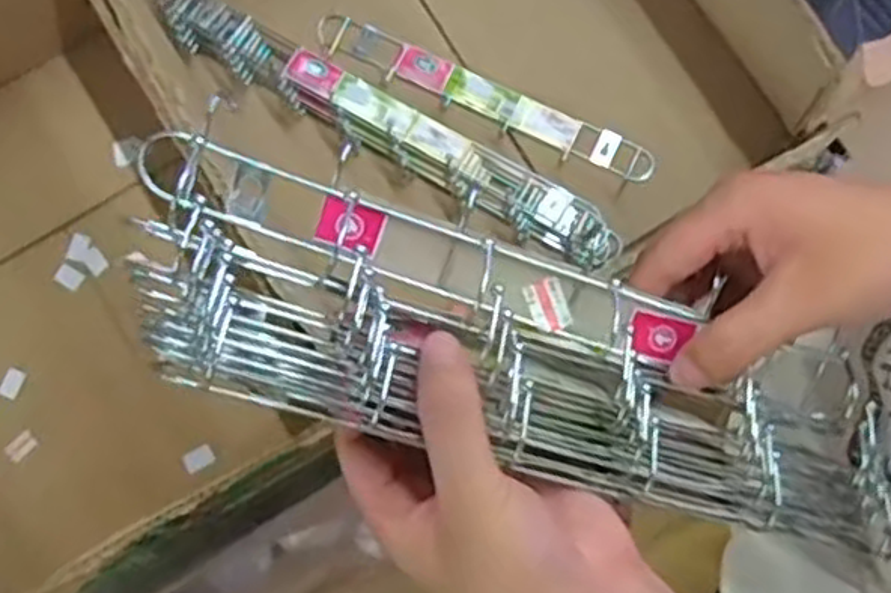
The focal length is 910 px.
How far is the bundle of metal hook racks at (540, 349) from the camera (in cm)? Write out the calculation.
Opposite edges: (130, 259), (885, 472)
Real size ≈ 32.8 cm
Size in the image = √((885 − 130)² + (472 − 259)²) = 784 px
Depth = focal length × real size / size in the image = 910 × 32.8 / 784 = 38.1 cm
